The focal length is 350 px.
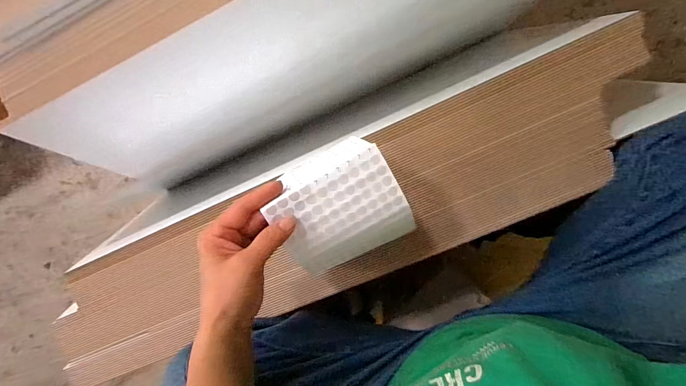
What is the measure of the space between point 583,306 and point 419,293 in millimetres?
272

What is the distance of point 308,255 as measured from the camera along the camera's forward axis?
1.122 ft

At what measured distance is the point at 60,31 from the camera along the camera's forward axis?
451 millimetres

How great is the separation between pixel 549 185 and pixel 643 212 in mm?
88

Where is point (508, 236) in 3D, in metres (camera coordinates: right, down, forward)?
(0.297, 0.078, 0.630)

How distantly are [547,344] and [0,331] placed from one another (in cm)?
129.5

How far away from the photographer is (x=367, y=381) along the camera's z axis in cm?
40.8

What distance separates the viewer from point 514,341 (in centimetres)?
27.0

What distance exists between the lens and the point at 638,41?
14.69 inches

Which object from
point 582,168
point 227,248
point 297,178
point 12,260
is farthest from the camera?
point 12,260

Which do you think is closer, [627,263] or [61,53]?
[627,263]

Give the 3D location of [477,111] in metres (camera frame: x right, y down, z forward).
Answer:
(0.159, -0.096, 0.416)

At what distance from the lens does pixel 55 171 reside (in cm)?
83.4

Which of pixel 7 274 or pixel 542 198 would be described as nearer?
pixel 542 198

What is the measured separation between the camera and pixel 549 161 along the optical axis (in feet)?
1.330

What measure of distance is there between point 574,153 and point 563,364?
0.257 m

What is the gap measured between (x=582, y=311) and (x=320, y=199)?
30.7cm

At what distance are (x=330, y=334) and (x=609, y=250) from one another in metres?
0.328

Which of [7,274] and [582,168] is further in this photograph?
[7,274]

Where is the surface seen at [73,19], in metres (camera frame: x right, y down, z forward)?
(-0.348, -0.224, 0.448)

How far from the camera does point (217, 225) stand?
29.8 centimetres

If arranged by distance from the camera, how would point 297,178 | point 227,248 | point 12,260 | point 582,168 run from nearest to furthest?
1. point 227,248
2. point 297,178
3. point 582,168
4. point 12,260

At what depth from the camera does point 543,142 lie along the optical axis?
40.6cm
